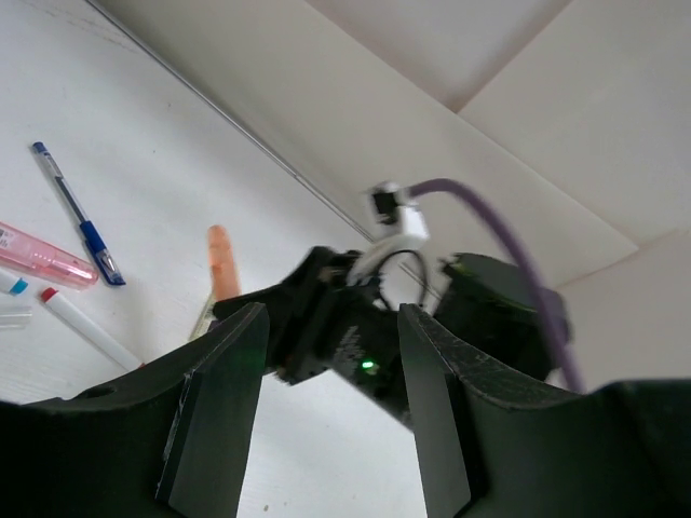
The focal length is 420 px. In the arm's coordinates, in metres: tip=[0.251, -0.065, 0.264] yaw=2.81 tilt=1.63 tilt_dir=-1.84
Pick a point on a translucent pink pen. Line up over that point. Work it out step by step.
Translucent pink pen: pixel (27, 254)
Spot straight below the gripper: (43, 475)
Error right in the image ≈ -0.081 m
Error up in the image ≈ 0.136 m
Image right, in the arm's axes = (cos(yaw), sin(yaw)) = (cos(2.81), sin(2.81)) = (-0.946, 0.326)
Image up, in the arm's axes = (-sin(yaw), cos(yaw)) = (-0.326, -0.946)
Move = error right × image right + error up × image up = -0.081 × (-0.946, 0.326) + 0.136 × (-0.326, -0.946) = (0.032, -0.155) m
Goal = tip + move = (0.251, -0.065) + (0.032, -0.155) = (0.283, -0.220) m
Distance to move = √(0.032² + (-0.155)²) = 0.158 m
Lined up already (within 0.02 m)? 0.158 ≥ 0.02, so no
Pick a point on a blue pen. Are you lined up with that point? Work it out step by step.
Blue pen: pixel (102, 256)
Spot straight below the gripper: (43, 475)
Error right in the image ≈ -0.034 m (measured parallel to the ground, though from here the point appears right of the landing spot)
Error up in the image ≈ 0.172 m
Image right, in the arm's axes = (cos(yaw), sin(yaw)) = (cos(2.81), sin(2.81)) = (-0.946, 0.326)
Image up, in the arm's axes = (-sin(yaw), cos(yaw)) = (-0.326, -0.946)
Move = error right × image right + error up × image up = -0.034 × (-0.946, 0.326) + 0.172 × (-0.326, -0.946) = (-0.024, -0.174) m
Goal = tip + move = (0.251, -0.065) + (-0.024, -0.174) = (0.227, -0.239) m
Distance to move = √((-0.024)² + (-0.174)²) = 0.176 m
Lined up (within 0.02 m)? 0.176 ≥ 0.02, so no
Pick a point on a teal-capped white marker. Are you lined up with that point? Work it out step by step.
Teal-capped white marker: pixel (13, 285)
Spot straight below the gripper: (43, 475)
Error right in the image ≈ -0.076 m
Error up in the image ≈ 0.110 m
Image right, in the arm's axes = (cos(yaw), sin(yaw)) = (cos(2.81), sin(2.81)) = (-0.946, 0.326)
Image up, in the arm's axes = (-sin(yaw), cos(yaw)) = (-0.326, -0.946)
Move = error right × image right + error up × image up = -0.076 × (-0.946, 0.326) + 0.110 × (-0.326, -0.946) = (0.036, -0.129) m
Goal = tip + move = (0.251, -0.065) + (0.036, -0.129) = (0.287, -0.194) m
Distance to move = √(0.036² + (-0.129)²) = 0.134 m
Lined up (within 0.02 m)? 0.134 ≥ 0.02, so no
